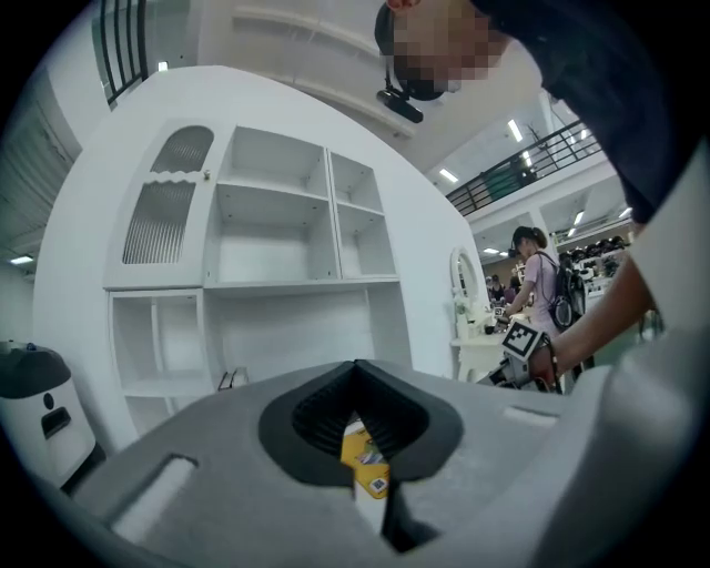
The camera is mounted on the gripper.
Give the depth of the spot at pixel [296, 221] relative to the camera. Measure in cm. approx. 69.9 cm
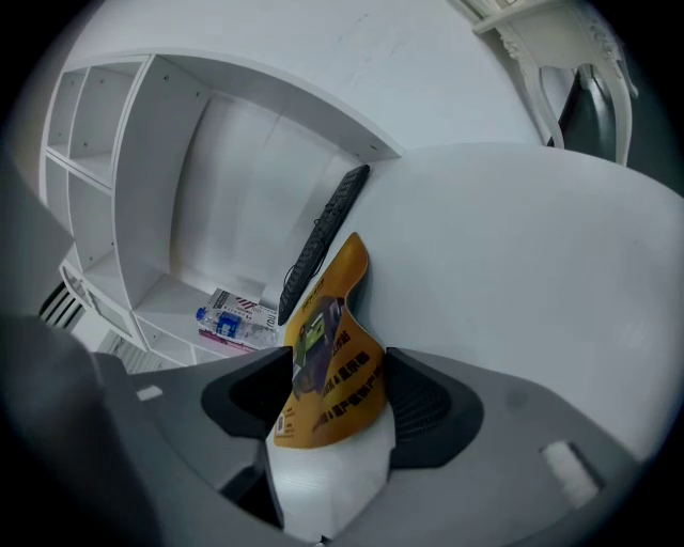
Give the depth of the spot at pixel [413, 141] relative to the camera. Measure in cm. approx. 18.9 cm
